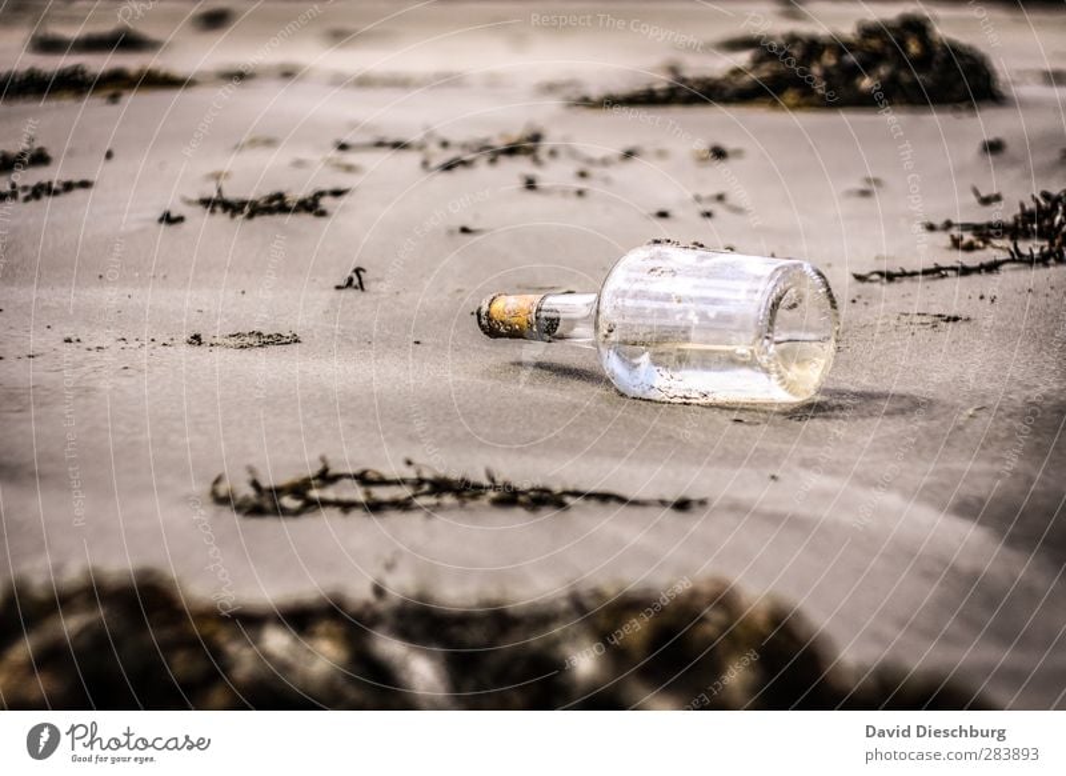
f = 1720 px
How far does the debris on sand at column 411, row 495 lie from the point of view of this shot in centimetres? 109.3 cm
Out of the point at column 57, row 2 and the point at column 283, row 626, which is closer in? the point at column 283, row 626
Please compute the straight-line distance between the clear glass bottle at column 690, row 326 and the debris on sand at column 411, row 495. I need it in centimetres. 21.3 cm
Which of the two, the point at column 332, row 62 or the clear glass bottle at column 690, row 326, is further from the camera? the point at column 332, row 62
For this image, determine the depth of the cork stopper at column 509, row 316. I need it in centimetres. 123.8 cm
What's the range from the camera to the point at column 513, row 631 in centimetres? 104.3 cm
